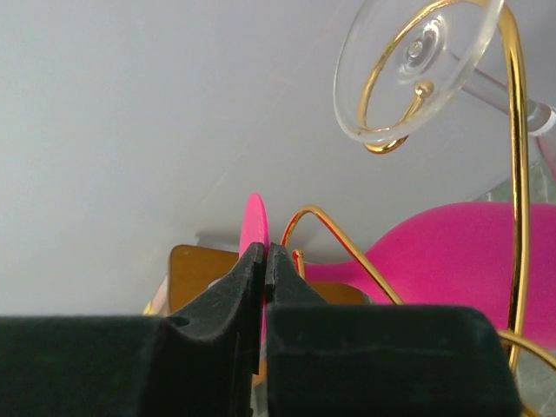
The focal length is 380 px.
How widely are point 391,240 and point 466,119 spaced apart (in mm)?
234

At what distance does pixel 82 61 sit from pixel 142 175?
0.138m

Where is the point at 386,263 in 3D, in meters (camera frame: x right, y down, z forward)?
(0.051, 0.026, 0.179)

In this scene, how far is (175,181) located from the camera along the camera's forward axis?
0.413 metres

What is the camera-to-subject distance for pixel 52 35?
10.70 inches

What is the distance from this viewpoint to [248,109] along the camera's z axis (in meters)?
0.333

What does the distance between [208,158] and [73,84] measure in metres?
0.133

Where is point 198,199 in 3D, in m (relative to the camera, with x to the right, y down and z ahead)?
(-0.093, -0.011, 0.442)

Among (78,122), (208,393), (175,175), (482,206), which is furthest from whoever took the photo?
(175,175)

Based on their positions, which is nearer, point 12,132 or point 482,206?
point 482,206

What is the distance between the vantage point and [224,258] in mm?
517

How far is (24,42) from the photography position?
0.275 m

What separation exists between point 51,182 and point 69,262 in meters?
0.190

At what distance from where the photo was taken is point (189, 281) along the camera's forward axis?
1.548 ft

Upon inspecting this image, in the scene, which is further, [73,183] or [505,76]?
[73,183]

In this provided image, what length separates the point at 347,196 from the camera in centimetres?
45.2

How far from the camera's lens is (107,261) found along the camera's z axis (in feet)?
1.818

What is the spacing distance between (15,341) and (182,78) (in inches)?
11.78

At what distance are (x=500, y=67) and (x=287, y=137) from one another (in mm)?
192

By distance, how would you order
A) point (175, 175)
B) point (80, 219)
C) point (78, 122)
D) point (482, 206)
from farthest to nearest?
point (80, 219), point (175, 175), point (78, 122), point (482, 206)

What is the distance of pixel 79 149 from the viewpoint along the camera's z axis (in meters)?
0.366

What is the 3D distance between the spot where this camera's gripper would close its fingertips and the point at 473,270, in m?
0.092

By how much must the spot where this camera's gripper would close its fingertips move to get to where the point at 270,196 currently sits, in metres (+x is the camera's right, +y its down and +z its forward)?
(-0.005, -0.032, 0.295)

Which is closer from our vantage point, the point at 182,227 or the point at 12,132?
the point at 12,132

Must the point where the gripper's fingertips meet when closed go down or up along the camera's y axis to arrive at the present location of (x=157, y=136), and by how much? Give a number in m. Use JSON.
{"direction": "up", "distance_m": 0.086}

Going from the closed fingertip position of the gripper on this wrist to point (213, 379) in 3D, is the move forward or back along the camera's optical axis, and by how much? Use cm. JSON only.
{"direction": "back", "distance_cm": 9.7}

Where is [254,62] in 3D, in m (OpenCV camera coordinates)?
(-0.019, -0.115, 0.294)
